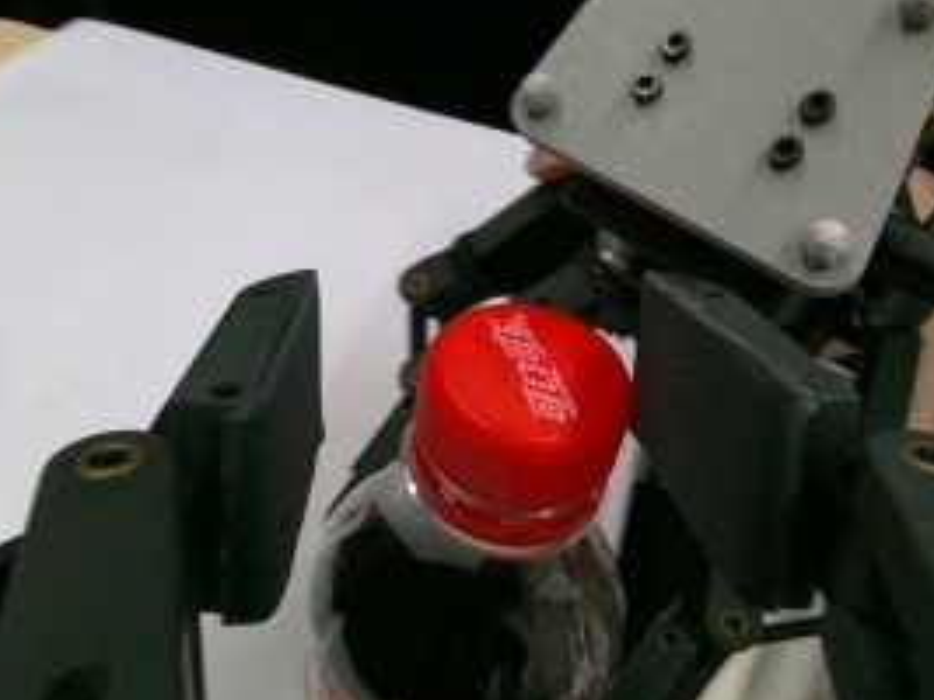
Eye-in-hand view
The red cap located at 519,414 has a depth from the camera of 0.10 m.
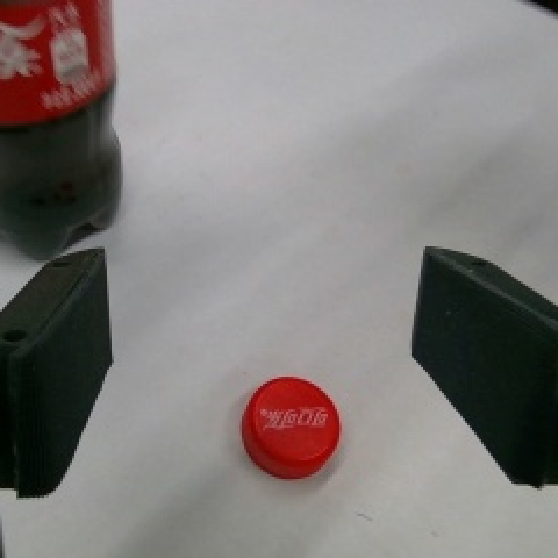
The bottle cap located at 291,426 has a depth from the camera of 0.16 m.
